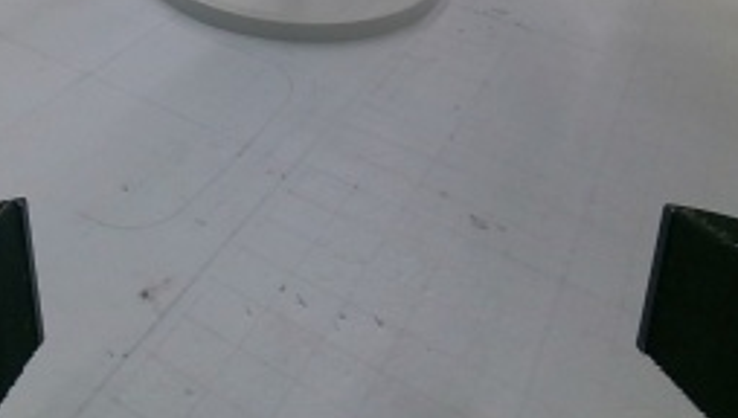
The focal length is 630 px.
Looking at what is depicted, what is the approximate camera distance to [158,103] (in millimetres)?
312

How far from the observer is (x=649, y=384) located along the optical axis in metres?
0.247

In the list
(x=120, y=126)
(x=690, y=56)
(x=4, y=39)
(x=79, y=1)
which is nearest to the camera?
(x=120, y=126)

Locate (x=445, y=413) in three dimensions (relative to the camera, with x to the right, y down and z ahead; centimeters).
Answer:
(2.5, 6.9, 22.1)

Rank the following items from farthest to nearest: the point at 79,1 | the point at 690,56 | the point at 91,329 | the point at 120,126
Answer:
the point at 690,56, the point at 79,1, the point at 120,126, the point at 91,329

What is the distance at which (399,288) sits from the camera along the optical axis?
256mm

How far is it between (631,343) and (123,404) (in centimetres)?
19.0

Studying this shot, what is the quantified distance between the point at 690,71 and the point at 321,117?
25.0cm

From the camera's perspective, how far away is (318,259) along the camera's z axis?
0.258 m

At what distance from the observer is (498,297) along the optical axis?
10.34 inches

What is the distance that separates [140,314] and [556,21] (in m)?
0.352

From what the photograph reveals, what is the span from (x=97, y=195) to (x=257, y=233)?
7.2 centimetres

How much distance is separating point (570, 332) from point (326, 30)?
0.220 meters

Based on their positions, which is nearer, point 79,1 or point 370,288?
point 370,288

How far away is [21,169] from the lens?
26.1 centimetres

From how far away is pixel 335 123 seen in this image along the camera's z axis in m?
0.326

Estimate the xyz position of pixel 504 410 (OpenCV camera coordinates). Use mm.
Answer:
(45, 69, 226)

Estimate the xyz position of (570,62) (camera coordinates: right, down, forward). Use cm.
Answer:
(12.3, -9.2, 41.1)

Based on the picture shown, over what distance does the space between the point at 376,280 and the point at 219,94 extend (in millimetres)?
140

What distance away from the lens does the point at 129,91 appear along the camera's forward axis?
0.315 m

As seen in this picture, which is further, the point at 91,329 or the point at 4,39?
the point at 4,39

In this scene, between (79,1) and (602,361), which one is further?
(79,1)

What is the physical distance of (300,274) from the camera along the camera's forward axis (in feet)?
0.825
